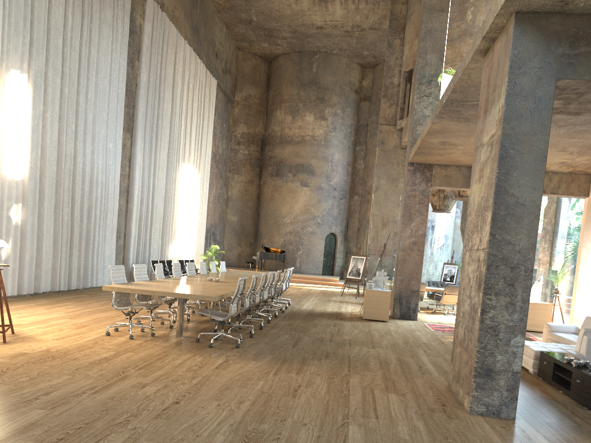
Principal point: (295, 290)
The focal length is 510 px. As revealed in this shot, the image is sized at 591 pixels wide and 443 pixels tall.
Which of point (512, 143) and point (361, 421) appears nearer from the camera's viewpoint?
point (361, 421)

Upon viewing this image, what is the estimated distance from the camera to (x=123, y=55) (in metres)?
13.8

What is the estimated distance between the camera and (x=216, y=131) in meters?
23.6

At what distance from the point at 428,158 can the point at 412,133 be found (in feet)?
3.24

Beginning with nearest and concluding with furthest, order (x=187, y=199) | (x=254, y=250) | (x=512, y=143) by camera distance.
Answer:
(x=512, y=143), (x=187, y=199), (x=254, y=250)

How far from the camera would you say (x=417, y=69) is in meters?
12.2

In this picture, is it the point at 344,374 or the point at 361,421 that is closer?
the point at 361,421

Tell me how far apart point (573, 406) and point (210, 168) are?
66.5 ft

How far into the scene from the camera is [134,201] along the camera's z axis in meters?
15.3

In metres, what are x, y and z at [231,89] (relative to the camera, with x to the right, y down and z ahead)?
(-3.22, -10.16, 25.64)

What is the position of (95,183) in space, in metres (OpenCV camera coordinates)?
(-5.13, -2.73, 13.00)

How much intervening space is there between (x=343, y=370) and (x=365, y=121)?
76.9 feet

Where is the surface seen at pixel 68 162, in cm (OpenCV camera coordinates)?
(-524, -294, 1174)

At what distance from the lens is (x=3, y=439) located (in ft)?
11.4

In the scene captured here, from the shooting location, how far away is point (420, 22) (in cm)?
1254

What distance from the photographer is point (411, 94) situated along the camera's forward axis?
1828 centimetres

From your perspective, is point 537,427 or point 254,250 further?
point 254,250

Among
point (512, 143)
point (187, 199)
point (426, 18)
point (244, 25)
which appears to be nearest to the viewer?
point (512, 143)

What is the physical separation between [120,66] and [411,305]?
32.9 feet

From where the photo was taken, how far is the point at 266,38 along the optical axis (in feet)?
80.4

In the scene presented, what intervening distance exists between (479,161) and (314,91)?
21.9 m

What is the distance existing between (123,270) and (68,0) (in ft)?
23.9

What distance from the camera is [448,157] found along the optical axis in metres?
11.4
